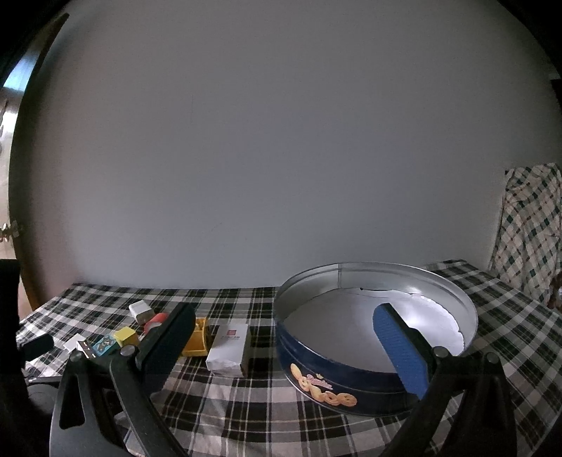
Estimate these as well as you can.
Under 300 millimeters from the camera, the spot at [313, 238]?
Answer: No
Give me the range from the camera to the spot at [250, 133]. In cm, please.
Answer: 35.3 centimeters
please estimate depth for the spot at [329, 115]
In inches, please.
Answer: 13.7 inches
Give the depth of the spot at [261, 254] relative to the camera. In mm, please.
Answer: 415 millimeters
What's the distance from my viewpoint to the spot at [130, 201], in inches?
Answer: 14.6 inches
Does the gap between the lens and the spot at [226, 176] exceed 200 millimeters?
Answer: Yes
